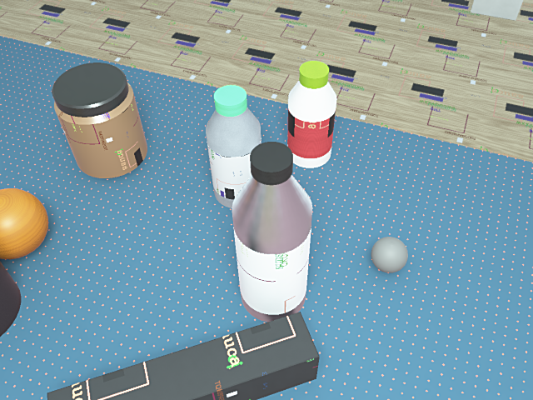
the point at (142,117) distance to camera: 671 millimeters
camera-to-bottle near (231,142) distance: 500 millimeters
depth to the jar near (100,119): 536 millimeters
